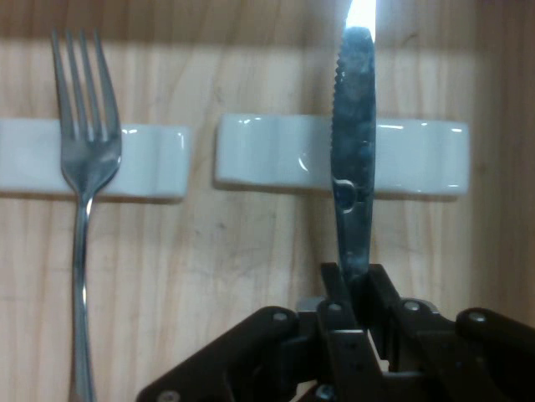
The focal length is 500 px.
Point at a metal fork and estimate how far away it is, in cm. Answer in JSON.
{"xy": [83, 167], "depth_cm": 23.0}
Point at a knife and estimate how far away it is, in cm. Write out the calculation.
Pixel: (354, 158)
Opposite edges: (330, 154), (374, 156)
Apparent size = sqrt((374 - 330)^2 + (156 - 154)^2) = 44 px
Actual size: about 1.6 cm
Depth = focal length * actual size / apparent size = 500 * 1.6 / 44 = 18.2 cm
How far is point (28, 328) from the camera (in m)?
0.239
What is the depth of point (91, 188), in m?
0.231
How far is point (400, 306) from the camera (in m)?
0.138
